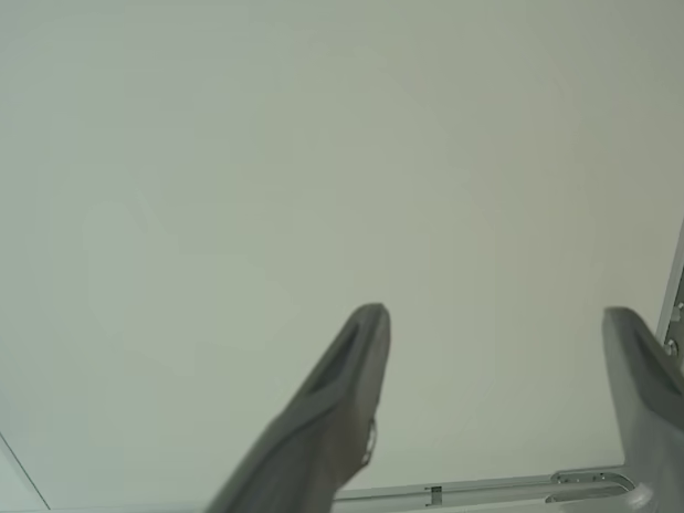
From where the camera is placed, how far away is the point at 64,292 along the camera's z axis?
91.7 cm

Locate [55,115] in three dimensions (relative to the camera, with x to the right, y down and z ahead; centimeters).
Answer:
(-35.0, -17.6, 78.3)

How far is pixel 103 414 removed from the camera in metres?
1.044

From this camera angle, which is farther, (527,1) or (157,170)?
(157,170)

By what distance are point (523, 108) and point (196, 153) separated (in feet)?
1.446

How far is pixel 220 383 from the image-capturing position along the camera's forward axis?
3.246 feet

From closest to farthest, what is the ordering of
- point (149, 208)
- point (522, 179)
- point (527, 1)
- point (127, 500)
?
1. point (527, 1)
2. point (522, 179)
3. point (149, 208)
4. point (127, 500)

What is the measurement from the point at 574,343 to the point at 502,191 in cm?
32.4

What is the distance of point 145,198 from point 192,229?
0.071m

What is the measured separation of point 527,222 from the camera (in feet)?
2.584

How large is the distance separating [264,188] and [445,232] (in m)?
0.263

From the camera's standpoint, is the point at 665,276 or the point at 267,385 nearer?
the point at 665,276

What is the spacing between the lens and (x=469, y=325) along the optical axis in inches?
35.08

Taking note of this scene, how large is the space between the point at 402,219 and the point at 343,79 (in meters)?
0.211

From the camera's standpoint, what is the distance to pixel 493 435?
101.2 cm

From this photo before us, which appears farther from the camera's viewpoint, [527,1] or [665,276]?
[665,276]

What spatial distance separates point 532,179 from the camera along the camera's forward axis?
2.472 ft

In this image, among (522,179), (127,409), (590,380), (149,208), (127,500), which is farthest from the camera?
(127,500)

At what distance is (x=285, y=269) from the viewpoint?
86.6 cm

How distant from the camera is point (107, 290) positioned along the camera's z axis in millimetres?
908

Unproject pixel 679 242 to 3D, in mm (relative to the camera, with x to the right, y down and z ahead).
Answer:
(532, -24, 775)

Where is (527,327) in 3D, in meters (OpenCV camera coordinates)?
(0.312, 0.122, 0.883)

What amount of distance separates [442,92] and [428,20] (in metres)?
0.089
